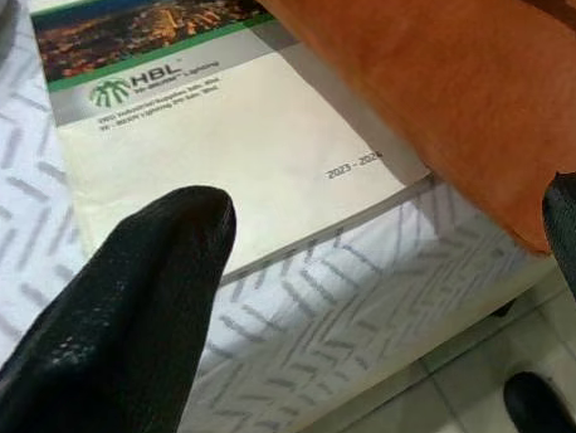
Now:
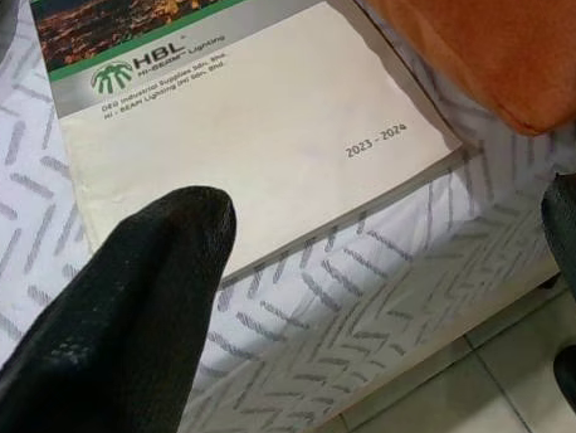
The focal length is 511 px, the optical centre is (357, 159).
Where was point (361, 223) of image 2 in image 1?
[337, 238]
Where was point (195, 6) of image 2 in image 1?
[191, 33]
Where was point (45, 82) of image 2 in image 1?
[43, 92]
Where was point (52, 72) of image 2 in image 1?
[51, 83]
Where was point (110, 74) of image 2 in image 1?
[107, 90]
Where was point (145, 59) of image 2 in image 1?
[142, 78]
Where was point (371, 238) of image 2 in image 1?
[346, 252]
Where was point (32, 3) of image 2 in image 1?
[33, 16]
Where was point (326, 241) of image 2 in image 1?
[305, 252]
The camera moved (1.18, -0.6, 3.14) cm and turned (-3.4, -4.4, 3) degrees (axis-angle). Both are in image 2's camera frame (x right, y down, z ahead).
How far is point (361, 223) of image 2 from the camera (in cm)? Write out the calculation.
In image 1: (337, 238)
Lens distortion: small
With the camera's turn undone = (337, 238) rotated by (3.4, 4.4, -3) degrees = (380, 207)
Parallax in x = 380 - 361 = 19 px
Pixels from centre = 380 - 357 = 23 px
Depth = (focal length × move right - pixels from centre × move ahead) / parallax = (511 × 1.18 - 23 × 3.14) / 19 = (602.98 - 72.22) / 19 = 530.76 / 19 = 27.9 cm
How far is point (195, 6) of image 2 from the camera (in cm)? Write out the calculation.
In image 1: (191, 33)
Lens distortion: small
With the camera's turn undone = (191, 33) rotated by (3.4, 4.4, -3) degrees = (224, 11)
Parallax in x = 224 - 195 = 29 px
Pixels from centre = 224 - 357 = -133 px
Depth = (focal length × move right - pixels from centre × move ahead) / parallax = (511 × 1.18 - (-133) × 3.14) / 29 = (602.98 - (-417.62)) / 29 = 1020.6 / 29 = 35.2 cm
